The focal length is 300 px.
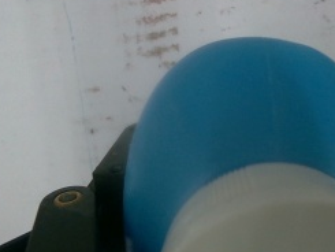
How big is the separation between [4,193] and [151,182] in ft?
0.74

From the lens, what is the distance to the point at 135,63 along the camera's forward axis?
22.6cm

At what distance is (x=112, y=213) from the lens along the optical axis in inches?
3.70

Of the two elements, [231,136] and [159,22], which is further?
[159,22]

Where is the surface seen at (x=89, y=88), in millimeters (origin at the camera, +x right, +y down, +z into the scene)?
(-58, -29, 234)

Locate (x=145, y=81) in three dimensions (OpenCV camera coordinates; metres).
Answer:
(-0.016, -0.034, 0.228)

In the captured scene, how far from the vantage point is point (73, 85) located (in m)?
0.24

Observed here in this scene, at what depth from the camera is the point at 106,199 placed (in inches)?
3.70

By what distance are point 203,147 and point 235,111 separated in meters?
0.01

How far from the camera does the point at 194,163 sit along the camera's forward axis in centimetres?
7.7

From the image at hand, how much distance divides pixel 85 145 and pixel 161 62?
9.0 cm

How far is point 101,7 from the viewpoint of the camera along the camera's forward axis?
222mm

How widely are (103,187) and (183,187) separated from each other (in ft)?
0.10

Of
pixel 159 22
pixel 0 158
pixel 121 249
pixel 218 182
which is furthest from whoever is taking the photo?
pixel 0 158

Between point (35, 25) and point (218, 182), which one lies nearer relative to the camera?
point (218, 182)

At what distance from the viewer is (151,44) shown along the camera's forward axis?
0.729 feet

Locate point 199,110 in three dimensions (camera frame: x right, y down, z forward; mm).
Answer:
(9, -4, 81)

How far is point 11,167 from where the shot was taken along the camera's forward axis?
10.13 inches

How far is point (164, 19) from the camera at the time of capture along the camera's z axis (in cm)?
21.8

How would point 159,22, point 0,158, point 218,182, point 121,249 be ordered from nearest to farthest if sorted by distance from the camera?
1. point 218,182
2. point 121,249
3. point 159,22
4. point 0,158

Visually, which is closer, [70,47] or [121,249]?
[121,249]

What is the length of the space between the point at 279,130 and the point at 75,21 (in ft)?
0.64

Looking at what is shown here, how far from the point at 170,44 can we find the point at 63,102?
93 mm
